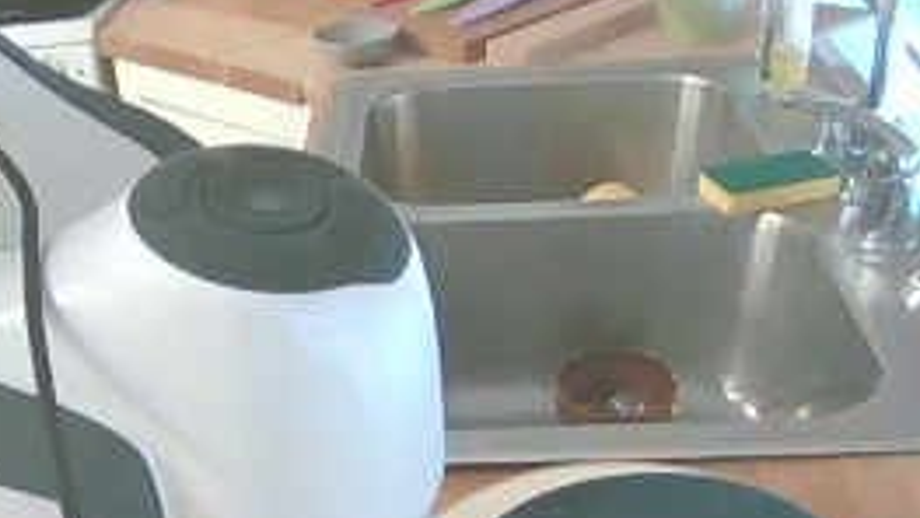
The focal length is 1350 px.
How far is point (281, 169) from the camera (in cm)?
35.1
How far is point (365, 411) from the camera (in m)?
0.34
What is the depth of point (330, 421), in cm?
33.5
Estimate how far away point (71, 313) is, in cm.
34.4
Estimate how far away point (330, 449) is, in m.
0.34
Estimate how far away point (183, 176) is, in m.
0.34
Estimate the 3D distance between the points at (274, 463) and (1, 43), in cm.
19.5
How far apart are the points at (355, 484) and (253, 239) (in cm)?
6.8
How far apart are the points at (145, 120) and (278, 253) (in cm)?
15.2
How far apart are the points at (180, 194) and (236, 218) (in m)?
0.02
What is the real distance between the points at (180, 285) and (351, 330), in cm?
4.3
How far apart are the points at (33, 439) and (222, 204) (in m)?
0.08
